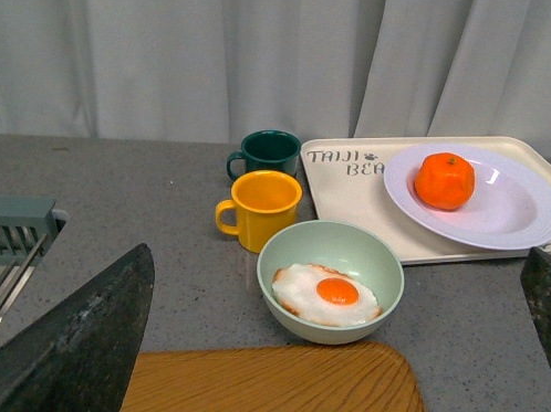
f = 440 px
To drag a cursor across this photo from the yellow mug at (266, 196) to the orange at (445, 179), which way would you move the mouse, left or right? right
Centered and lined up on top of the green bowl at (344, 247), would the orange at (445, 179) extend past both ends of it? no
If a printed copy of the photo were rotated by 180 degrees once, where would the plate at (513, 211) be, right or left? left
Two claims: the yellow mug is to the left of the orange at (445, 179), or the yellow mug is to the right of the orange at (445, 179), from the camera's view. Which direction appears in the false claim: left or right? right
